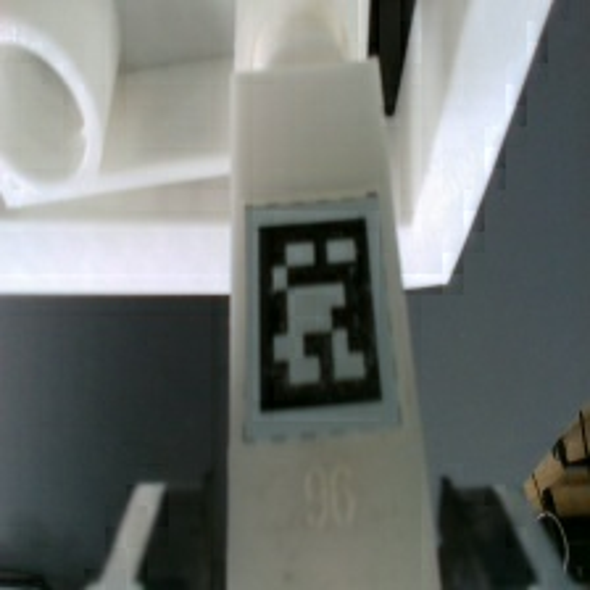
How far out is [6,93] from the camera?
11.2 centimetres

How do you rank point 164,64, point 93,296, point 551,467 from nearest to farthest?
point 164,64
point 93,296
point 551,467

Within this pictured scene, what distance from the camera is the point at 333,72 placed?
8.4 centimetres

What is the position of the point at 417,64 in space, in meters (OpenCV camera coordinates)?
(0.036, -0.039, 0.128)

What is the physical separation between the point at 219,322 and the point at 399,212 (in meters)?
0.101

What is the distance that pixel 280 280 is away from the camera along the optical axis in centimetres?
7.3

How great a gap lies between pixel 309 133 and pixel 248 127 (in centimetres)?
1.2

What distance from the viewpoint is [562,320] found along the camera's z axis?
0.221m

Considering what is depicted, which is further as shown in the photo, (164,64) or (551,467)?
(551,467)

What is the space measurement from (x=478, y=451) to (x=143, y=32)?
10.34 inches

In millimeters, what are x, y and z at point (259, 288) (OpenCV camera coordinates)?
(-7, 0, 73)

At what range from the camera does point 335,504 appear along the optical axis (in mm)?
63

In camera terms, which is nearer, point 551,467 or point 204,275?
point 204,275

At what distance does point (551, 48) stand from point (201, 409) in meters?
0.192

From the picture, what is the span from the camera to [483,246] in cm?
18.8

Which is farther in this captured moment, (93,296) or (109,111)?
(93,296)

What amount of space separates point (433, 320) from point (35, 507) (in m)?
0.268

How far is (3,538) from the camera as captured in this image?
0.304 meters

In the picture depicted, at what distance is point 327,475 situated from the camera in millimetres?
64

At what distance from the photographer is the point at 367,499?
63 millimetres

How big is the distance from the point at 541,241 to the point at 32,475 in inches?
11.66

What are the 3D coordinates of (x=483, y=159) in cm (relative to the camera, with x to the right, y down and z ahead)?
(5.3, -2.1, 12.0)

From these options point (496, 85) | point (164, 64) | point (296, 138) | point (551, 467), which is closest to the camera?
point (296, 138)
